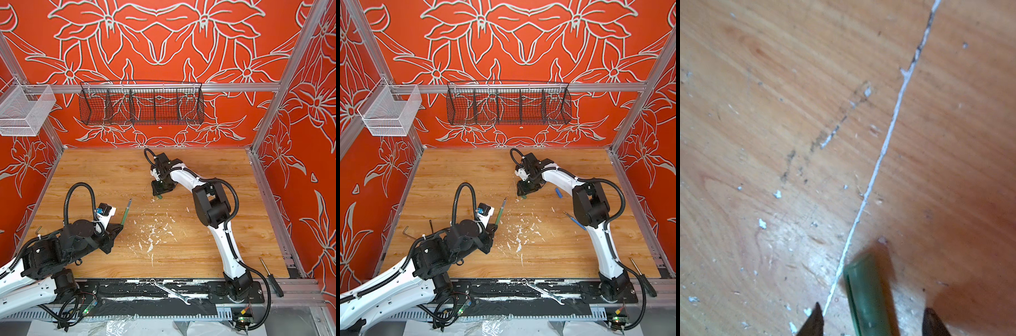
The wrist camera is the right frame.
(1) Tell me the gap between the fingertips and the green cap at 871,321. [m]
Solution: The green cap at 871,321 is 0.004 metres away.
